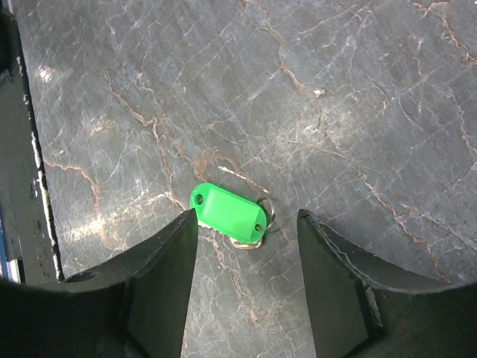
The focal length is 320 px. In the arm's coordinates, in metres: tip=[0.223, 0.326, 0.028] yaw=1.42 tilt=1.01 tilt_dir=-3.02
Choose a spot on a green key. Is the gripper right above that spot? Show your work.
Green key: pixel (231, 214)
Where the gripper would land: (259, 215)
Gap right in the picture ≈ -0.015 m
Gap up in the picture ≈ 0.001 m
Picture right, in the arm's axes = (cos(yaw), sin(yaw)) = (cos(1.42), sin(1.42)) = (0.150, 0.989)
Picture up, in the arm's axes = (-sin(yaw), cos(yaw)) = (-0.989, 0.150)
Move = gap right · picture right + gap up · picture up = -0.015 · (0.150, 0.989) + 0.001 · (-0.989, 0.150) = (-0.003, -0.015) m
Target = tip + move = (0.223, 0.326) + (-0.003, -0.015) = (0.220, 0.311) m
Length of the move = √((-0.003)² + (-0.015)²) = 0.015 m
Lined up (within 0.02 m)? 0.015 < 0.02, so yes
